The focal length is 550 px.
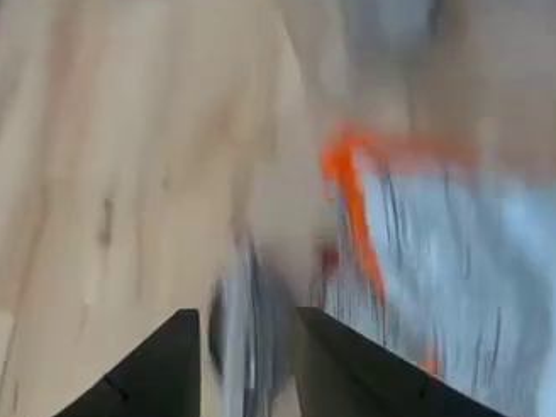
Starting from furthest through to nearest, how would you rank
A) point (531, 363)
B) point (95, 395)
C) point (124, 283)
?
point (124, 283) → point (531, 363) → point (95, 395)

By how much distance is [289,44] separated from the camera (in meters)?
0.364

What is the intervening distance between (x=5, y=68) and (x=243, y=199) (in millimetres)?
233

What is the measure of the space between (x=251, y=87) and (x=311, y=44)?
0.047m

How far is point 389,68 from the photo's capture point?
1.125 feet

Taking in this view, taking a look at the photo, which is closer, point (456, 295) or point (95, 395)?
point (95, 395)

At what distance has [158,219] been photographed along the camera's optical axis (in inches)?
12.62

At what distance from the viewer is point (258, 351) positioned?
267 mm

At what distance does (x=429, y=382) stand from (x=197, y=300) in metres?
0.228

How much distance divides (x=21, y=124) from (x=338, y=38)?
0.225 m

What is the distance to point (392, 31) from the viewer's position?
1.051 ft

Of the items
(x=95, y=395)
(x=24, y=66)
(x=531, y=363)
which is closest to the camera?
(x=95, y=395)

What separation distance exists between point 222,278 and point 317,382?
8.29 inches

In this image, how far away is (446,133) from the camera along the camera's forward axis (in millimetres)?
316

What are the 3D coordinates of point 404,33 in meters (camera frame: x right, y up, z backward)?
(0.068, 0.097, -0.321)

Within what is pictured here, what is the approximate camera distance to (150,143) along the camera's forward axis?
347mm

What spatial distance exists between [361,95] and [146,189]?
14.0 cm

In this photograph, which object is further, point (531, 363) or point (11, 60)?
point (11, 60)

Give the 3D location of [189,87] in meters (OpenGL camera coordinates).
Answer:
(-0.060, 0.080, -0.363)

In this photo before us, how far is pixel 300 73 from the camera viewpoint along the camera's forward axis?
35.2 cm

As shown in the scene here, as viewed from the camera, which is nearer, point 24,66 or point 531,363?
point 531,363

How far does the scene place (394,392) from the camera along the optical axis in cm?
7.2

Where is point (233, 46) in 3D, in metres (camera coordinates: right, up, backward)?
(-0.031, 0.108, -0.372)
